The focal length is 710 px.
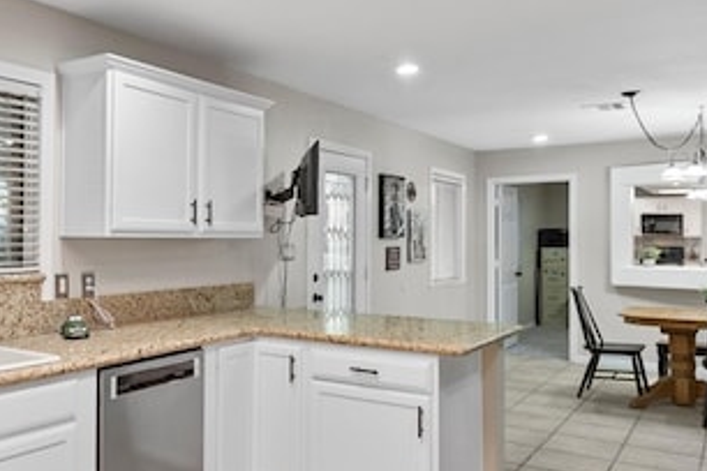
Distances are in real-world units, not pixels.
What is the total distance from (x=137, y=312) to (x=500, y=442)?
6.00ft

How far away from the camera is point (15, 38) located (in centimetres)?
284

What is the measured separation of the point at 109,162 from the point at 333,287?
275 centimetres

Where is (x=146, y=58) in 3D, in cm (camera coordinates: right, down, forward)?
(-110, -94, 362)

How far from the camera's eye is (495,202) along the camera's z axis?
860 cm

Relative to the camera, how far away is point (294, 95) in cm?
492

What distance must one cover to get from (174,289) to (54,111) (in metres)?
1.19

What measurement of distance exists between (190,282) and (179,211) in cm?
66

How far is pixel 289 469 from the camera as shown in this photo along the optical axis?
3166mm

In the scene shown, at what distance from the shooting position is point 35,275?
2.89 m

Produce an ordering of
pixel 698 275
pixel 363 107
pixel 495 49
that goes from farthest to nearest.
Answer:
pixel 698 275 → pixel 363 107 → pixel 495 49

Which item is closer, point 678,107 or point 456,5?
point 456,5

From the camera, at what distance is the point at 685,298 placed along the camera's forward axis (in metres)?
7.71

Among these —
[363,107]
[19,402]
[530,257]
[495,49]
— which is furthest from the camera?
[530,257]

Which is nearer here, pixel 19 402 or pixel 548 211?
pixel 19 402

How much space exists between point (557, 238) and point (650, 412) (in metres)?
5.49

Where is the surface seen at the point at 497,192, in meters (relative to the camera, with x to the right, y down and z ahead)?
(1.58, -0.48, 8.63)

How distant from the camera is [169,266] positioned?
3718 mm

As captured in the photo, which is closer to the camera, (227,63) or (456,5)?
(456,5)

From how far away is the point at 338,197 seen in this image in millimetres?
5503

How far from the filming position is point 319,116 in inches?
205

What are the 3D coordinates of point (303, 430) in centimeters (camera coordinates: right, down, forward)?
(-23, 87, 314)

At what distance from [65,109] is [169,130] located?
494 millimetres
